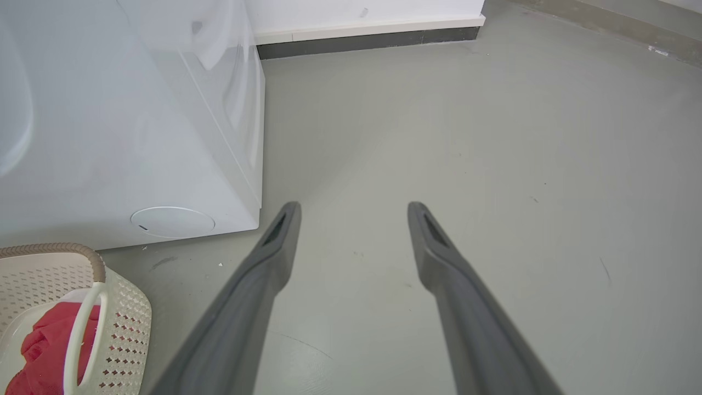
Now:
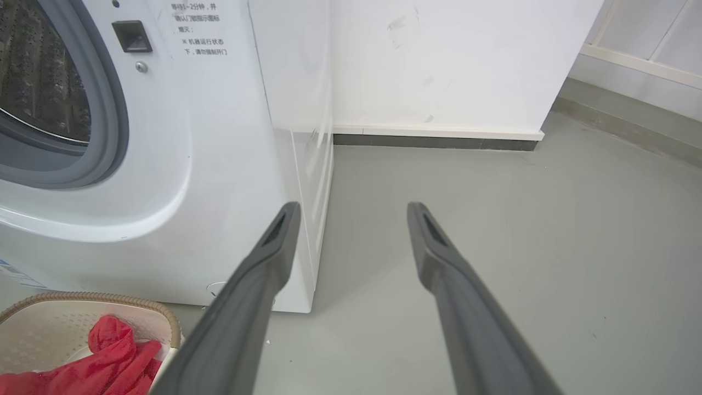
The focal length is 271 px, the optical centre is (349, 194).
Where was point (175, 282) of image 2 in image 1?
[92, 221]
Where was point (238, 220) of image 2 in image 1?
[119, 120]
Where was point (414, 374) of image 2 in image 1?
[369, 265]
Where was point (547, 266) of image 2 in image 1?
[490, 149]
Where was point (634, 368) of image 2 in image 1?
[571, 225]
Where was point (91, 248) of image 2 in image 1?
out of view
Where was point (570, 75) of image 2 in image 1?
out of view
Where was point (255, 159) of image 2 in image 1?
[94, 16]
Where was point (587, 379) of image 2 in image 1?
[529, 241]
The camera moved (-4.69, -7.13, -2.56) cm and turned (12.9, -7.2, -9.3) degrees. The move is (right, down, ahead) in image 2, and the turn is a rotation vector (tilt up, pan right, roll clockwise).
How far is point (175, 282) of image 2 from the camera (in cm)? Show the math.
Match in image 1: (92, 221)
Lens distortion: too large to triangulate
Depth by eye ≈ 43.0 cm
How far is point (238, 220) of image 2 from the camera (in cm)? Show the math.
Match in image 1: (119, 120)
Lens distortion: small
Without the rotation = (119, 120) rotated by (-12.9, 7.2, 9.3) degrees = (189, 157)
Parallax in y = 157 − 220 = -63 px
Pixels from centre = 157 − 194 = -37 px
Depth = (focal length × move down − pixels from centre × move ahead) / parallax = (271 × (-7.13) − (-37) × (-2.56)) / (-63) = (-1932.23 − 94.72) / (-63) = -2026.95 / (-63) = 32.2 cm
